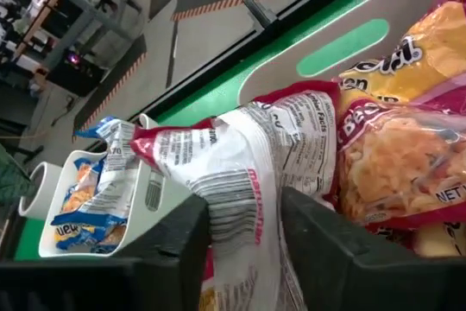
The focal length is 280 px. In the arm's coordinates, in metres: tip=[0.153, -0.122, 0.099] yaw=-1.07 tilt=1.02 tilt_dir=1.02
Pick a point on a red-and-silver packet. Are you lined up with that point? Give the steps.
Red-and-silver packet: pixel (240, 173)
Spot straight below the gripper: (251, 201)
Offset right in the picture ≈ 0.005 m (as if seen from straight overhead; perspective puts the point's pixel left of the landing spot)
Offset up in the picture ≈ 0.005 m
Picture right, in the arm's axes = (cos(yaw), sin(yaw)) = (cos(-1.07), sin(-1.07)) = (0.480, -0.877)
Picture up, in the arm's axes = (-sin(yaw), cos(yaw)) = (0.877, 0.480)
Move = offset right × picture right + offset up × picture up = 0.005 × (0.480, -0.877) + 0.005 × (0.877, 0.480) = (0.007, -0.002) m
Goal = tip + move = (0.153, -0.122) + (0.007, -0.002) = (0.160, -0.124) m
Length of the move = √(0.007² + (-0.002)²) = 0.007 m
Lined up (within 0.02 m)? 0.007 < 0.02, so yes
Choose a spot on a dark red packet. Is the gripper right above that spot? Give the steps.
Dark red packet: pixel (434, 164)
Spot straight below the gripper: (251, 201)
Offset right in the picture ≈ 0.060 m
Offset up in the picture ≈ 0.007 m
Picture right, in the arm's axes = (cos(yaw), sin(yaw)) = (cos(-1.07), sin(-1.07)) = (0.480, -0.877)
Picture up, in the arm's axes = (-sin(yaw), cos(yaw)) = (0.877, 0.480)
Move = offset right × picture right + offset up × picture up = 0.060 × (0.480, -0.877) + 0.007 × (0.877, 0.480) = (0.035, -0.049) m
Goal = tip + move = (0.153, -0.122) + (0.035, -0.049) = (0.188, -0.171) m
Length of the move = √(0.035² + (-0.049)²) = 0.060 m
Lined up (within 0.02 m)? 0.060 ≥ 0.02, so no
